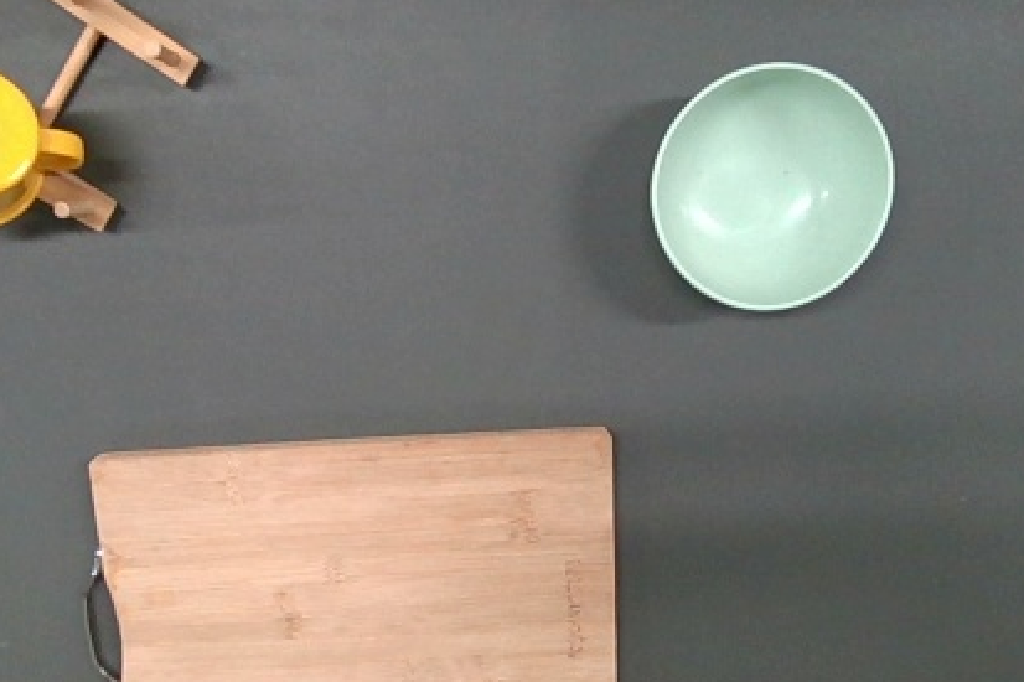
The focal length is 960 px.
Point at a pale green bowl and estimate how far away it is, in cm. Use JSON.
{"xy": [772, 167], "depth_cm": 56.5}
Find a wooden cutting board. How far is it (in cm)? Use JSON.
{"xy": [353, 611], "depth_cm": 62.6}
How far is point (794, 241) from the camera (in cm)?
56.9
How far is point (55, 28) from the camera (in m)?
0.565
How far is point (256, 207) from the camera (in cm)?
58.7
